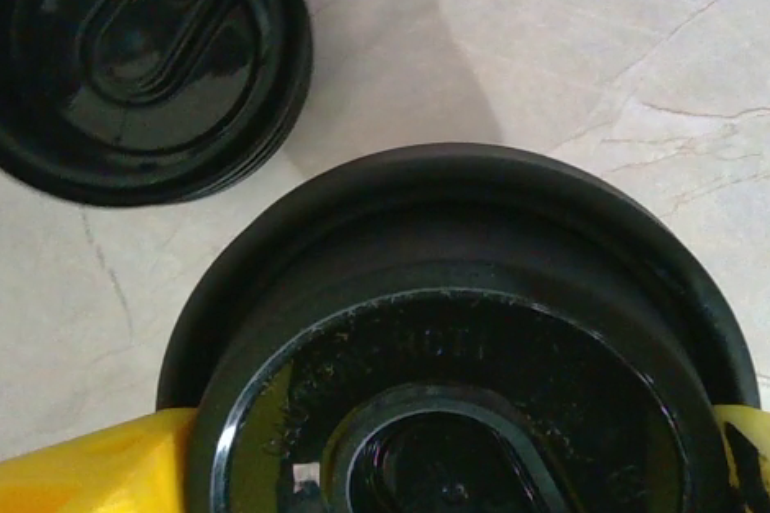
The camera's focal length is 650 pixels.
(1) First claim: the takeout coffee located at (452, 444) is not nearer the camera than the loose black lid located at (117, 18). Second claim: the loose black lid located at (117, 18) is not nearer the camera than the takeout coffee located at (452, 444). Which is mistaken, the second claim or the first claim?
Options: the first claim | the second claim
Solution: the first claim
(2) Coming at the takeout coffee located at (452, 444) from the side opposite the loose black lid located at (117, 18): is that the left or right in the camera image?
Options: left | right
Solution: right
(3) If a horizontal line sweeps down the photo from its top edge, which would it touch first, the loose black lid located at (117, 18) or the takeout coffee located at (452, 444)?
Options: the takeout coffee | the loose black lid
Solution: the loose black lid
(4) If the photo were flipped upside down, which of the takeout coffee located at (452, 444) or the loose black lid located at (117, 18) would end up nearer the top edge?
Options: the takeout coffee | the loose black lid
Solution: the takeout coffee
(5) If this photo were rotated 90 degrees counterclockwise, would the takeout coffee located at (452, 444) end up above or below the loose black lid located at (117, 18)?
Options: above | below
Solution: above
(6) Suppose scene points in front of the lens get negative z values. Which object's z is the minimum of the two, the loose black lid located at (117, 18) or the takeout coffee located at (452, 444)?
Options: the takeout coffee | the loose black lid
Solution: the loose black lid
